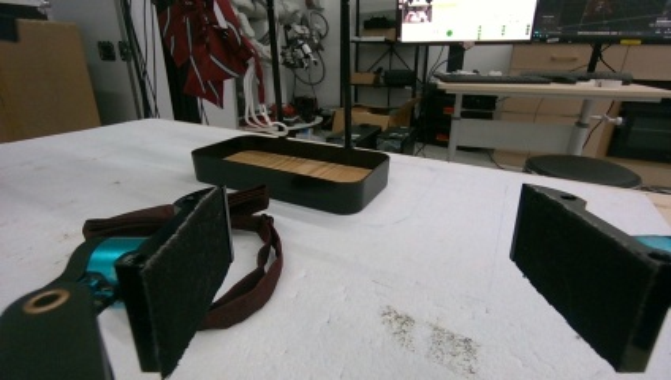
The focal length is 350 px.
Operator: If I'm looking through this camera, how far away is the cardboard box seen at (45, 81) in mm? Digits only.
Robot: 1583
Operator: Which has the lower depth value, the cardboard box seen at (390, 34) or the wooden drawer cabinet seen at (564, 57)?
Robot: wooden drawer cabinet
